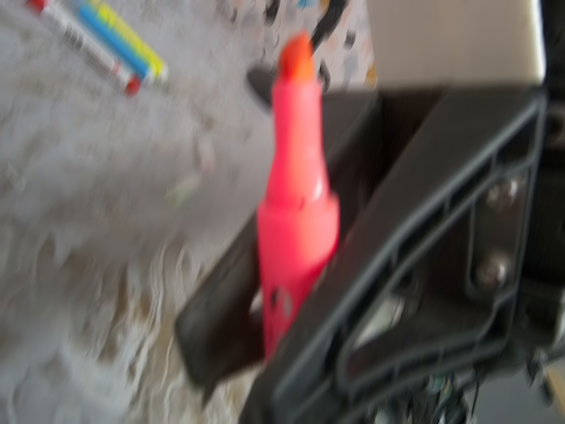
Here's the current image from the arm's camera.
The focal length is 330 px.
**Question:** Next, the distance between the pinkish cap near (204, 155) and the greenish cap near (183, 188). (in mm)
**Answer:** 69 mm

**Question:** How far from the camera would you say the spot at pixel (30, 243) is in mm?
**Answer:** 231 mm

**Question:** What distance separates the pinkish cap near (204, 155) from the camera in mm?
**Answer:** 382 mm

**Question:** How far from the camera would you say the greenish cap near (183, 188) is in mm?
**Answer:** 325 mm

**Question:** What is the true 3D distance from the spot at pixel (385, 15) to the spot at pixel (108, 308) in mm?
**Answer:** 233 mm

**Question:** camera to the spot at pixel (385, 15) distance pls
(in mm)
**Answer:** 95 mm

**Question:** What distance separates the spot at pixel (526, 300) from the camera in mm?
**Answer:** 90 mm

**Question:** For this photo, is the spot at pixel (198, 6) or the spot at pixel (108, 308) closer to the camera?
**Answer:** the spot at pixel (108, 308)

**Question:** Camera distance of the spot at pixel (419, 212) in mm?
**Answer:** 61 mm

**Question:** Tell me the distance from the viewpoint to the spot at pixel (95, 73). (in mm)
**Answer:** 350 mm

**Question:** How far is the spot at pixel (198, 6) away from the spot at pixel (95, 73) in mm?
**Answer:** 322 mm

